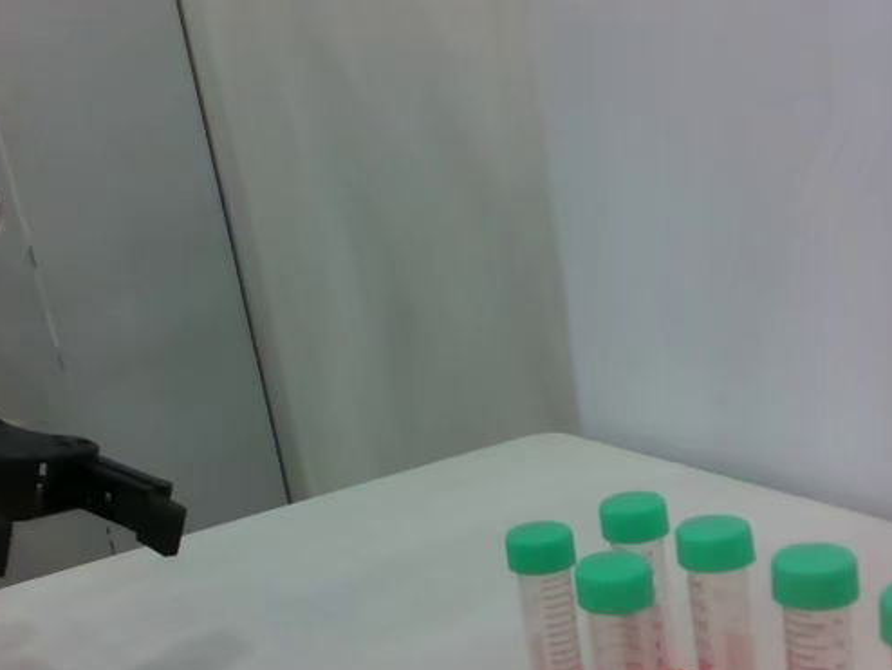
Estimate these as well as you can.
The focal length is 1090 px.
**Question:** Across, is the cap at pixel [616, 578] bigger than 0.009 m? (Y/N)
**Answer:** Y

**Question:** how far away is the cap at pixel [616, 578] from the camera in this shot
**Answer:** about 0.311 m

